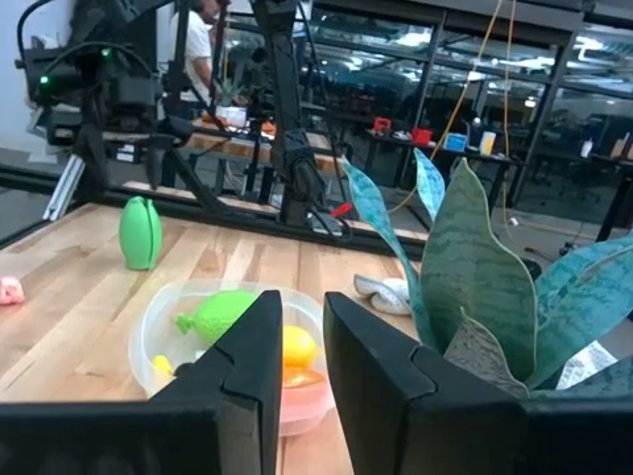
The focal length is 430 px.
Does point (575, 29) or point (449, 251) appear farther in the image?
point (575, 29)

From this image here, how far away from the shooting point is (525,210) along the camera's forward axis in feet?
13.199

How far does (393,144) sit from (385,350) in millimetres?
4080

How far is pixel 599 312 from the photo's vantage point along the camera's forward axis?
0.239m

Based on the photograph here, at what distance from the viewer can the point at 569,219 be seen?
13.100ft

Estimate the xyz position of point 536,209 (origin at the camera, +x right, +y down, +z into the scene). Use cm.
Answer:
(193.8, -25.2, 402.0)

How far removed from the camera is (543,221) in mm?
3925

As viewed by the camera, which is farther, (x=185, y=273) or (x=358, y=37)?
(x=358, y=37)

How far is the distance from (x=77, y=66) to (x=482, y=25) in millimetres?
3990

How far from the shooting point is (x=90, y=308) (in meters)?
0.418

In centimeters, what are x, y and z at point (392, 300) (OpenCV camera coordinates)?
(9.3, 7.8, 54.6)

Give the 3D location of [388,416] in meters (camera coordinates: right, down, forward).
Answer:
(0.011, 0.028, 0.070)

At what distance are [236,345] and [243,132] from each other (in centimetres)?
177.6

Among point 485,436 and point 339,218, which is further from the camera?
point 339,218

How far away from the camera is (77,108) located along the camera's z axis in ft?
1.759

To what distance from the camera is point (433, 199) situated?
0.262 metres

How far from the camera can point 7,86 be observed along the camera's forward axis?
3177 mm

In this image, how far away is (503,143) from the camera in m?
3.890

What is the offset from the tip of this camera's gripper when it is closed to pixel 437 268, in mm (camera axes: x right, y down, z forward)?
(54, -5, 89)

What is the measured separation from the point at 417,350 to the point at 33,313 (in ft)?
1.417

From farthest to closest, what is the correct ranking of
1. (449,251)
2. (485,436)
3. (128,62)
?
(128,62)
(449,251)
(485,436)

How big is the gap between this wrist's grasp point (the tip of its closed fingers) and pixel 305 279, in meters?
0.484

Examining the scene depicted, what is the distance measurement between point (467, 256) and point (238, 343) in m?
0.135

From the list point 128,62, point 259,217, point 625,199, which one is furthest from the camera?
point 625,199

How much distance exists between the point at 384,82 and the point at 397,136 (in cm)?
49.7

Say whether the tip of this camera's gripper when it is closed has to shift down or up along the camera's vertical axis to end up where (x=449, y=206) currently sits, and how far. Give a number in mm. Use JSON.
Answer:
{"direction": "up", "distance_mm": 31}

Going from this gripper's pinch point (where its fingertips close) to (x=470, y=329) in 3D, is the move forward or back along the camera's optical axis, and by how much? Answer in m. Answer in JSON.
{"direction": "forward", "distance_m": 0.084}
